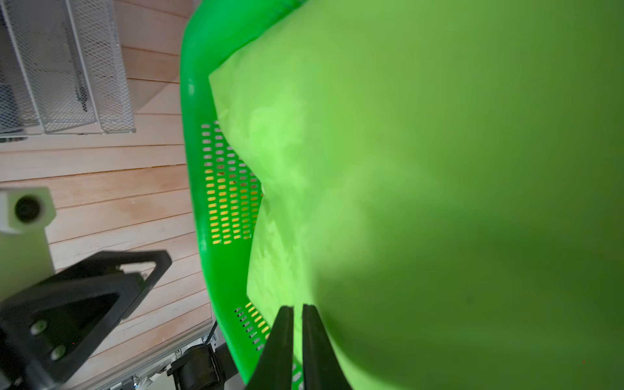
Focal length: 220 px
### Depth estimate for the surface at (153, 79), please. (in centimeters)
Its depth is about 45.3 cm.

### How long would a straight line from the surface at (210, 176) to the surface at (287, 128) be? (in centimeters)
It comes to 17.1 cm.

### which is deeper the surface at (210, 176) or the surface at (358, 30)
That would be the surface at (210, 176).

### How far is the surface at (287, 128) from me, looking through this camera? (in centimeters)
About 9.4 cm.

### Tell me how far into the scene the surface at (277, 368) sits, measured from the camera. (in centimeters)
Approximately 6.3 cm.

